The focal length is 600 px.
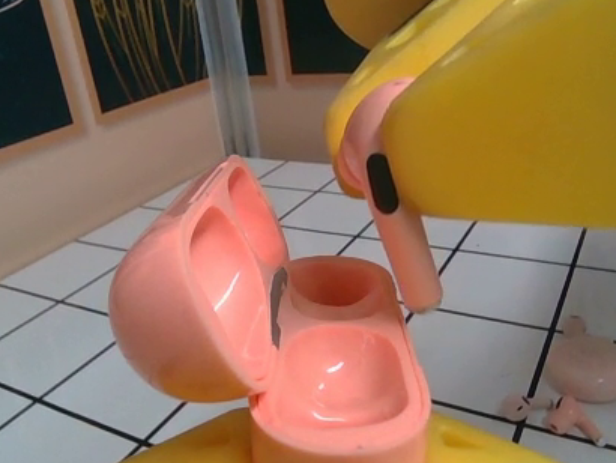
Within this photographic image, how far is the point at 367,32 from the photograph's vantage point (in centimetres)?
77.7

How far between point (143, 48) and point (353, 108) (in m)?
0.753

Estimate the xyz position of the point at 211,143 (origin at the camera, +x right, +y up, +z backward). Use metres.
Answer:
(-0.147, 0.134, -0.908)

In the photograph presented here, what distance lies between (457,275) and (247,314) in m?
0.445

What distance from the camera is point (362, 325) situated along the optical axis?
3.34 inches

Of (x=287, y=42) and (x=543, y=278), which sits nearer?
(x=543, y=278)

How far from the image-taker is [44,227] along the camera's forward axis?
67.4 cm

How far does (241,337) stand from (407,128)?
0.107ft

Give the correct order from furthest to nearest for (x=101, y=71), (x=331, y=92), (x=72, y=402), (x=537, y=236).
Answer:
1. (x=331, y=92)
2. (x=101, y=71)
3. (x=537, y=236)
4. (x=72, y=402)

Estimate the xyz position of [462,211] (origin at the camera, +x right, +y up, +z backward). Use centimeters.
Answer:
(1.9, 0.3, -7.5)

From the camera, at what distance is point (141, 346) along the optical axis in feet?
0.204

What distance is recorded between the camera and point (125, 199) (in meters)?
0.772

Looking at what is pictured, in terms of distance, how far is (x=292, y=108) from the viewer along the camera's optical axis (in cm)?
88.2

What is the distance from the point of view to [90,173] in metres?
0.721

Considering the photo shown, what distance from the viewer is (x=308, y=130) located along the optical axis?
34.66 inches

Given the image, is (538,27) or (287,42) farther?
(287,42)

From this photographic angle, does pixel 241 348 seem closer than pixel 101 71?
Yes

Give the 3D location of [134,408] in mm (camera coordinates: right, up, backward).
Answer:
(-114, -116, -390)

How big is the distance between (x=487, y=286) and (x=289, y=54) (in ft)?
1.660

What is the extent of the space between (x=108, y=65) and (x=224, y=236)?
2.357 ft

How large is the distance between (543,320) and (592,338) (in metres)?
0.049

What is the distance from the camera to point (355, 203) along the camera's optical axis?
669 mm

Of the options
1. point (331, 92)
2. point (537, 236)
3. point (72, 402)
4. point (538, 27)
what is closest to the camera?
point (538, 27)
